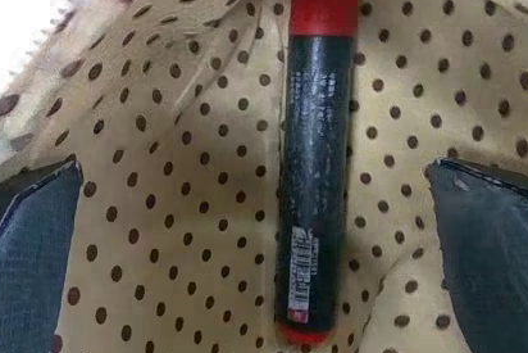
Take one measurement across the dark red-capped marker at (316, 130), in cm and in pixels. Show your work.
Actual span ≈ 1.6 cm
Opposite edges: (285, 128), (348, 132)
Span in the image = √((348 - 285)² + (132 - 128)²) = 63 px
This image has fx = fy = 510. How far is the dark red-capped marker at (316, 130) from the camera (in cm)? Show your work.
Distance = focal length × actual span / span in the image = 510 × 1.6 / 63 = 13.0 cm
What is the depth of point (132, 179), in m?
0.126
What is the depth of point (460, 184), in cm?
9.0
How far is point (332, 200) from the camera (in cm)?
13.2
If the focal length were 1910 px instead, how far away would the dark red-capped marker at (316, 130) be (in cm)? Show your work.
Distance = focal length × actual span / span in the image = 1910 × 1.6 / 63 = 48.5 cm
